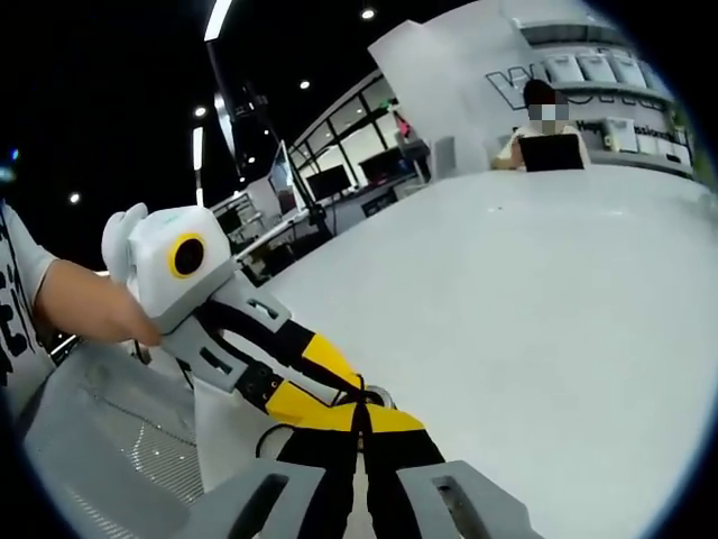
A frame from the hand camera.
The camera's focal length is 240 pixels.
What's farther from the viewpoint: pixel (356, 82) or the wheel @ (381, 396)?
pixel (356, 82)
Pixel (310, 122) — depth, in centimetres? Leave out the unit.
323.9
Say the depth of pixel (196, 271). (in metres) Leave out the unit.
0.120
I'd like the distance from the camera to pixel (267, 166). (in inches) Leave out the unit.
166.2
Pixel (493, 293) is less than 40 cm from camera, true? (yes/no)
yes
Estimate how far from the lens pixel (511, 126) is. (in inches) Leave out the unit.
57.5
